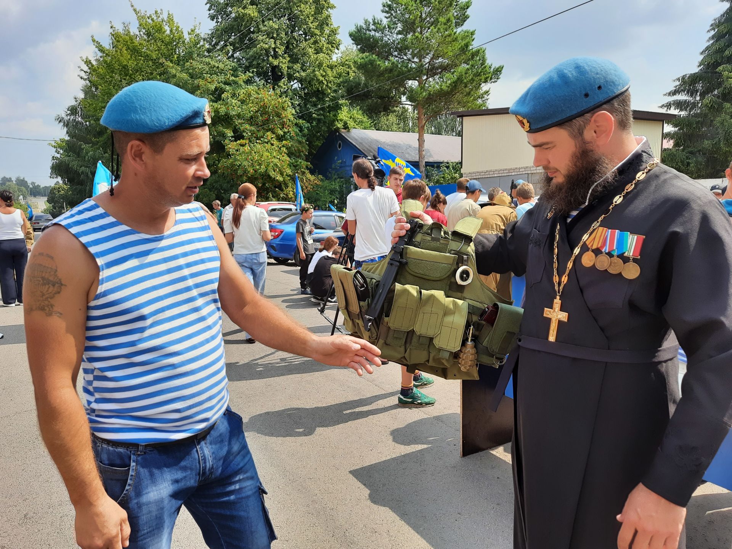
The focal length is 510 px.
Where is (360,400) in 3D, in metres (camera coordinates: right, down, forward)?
(-0.06, 1.19, 4.82)

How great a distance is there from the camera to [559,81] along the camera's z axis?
1.54m

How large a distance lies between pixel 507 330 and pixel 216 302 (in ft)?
4.24

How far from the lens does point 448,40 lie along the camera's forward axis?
25438 mm

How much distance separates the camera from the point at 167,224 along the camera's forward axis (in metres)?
1.65

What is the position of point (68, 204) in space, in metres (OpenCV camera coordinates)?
(-26.51, -6.23, 45.44)

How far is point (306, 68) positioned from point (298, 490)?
28042mm

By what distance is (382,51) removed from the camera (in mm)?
26797

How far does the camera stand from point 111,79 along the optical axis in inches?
1286

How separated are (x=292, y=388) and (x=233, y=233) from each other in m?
2.88

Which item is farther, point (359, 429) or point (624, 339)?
point (359, 429)

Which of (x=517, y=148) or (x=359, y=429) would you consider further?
(x=517, y=148)

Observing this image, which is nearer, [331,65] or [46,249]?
[46,249]

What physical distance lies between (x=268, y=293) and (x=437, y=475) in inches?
278

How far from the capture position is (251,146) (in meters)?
24.1

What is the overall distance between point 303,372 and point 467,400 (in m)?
2.54

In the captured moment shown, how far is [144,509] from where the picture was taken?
1.49 metres

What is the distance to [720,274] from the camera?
131cm

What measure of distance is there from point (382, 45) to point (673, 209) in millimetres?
27768

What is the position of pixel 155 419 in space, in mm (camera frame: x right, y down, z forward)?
(-630, 433, 1525)

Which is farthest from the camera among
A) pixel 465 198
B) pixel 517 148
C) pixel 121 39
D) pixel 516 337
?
pixel 121 39

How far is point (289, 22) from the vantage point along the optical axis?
28031mm

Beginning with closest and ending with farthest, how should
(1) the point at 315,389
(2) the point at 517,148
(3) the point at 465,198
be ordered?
(1) the point at 315,389
(3) the point at 465,198
(2) the point at 517,148
